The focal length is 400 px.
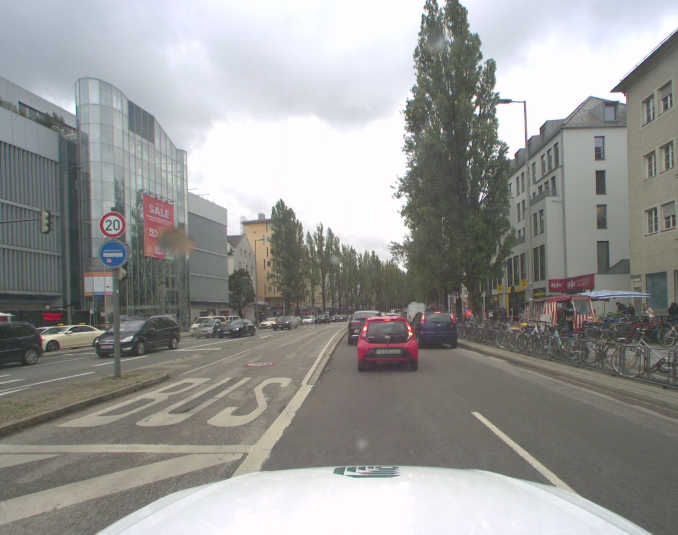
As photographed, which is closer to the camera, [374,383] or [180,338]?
[374,383]

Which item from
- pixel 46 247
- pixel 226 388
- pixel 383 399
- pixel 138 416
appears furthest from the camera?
pixel 46 247

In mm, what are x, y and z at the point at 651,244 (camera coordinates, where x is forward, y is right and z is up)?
(27339, 22039, 1546)

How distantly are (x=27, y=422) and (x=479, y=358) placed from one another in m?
11.3

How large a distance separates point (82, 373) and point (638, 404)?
46.6ft

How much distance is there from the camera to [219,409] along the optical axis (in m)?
6.35

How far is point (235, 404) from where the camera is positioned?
22.2 feet

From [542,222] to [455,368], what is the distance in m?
36.1

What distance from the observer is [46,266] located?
134 feet

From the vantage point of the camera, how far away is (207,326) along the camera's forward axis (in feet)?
109

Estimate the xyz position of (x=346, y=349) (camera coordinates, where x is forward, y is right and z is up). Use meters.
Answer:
(16.61, 0.35, -3.44)

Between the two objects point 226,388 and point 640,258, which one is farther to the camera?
point 640,258

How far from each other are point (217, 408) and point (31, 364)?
13242mm

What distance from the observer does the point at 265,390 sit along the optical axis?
7.89m

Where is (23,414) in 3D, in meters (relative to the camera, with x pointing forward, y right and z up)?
(5.92, -4.60, -2.14)

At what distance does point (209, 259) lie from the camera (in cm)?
6687

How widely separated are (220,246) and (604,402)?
68.8m

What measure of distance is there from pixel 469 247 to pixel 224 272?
48380 mm

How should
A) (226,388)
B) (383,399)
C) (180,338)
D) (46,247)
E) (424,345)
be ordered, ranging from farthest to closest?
(46,247)
(180,338)
(424,345)
(226,388)
(383,399)

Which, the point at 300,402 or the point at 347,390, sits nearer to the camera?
the point at 300,402

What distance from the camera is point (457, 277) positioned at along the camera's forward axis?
3766 cm

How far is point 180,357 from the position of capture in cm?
1617

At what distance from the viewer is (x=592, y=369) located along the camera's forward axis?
29.3ft
